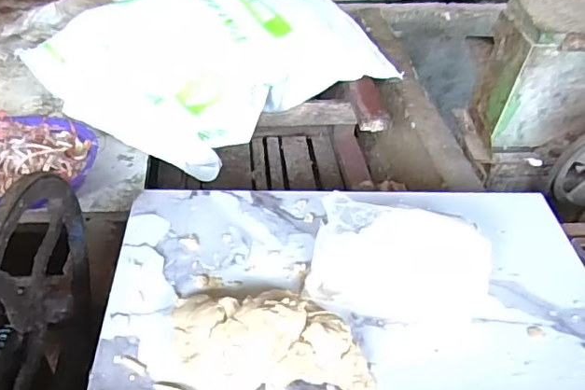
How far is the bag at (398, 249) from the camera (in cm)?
50.5
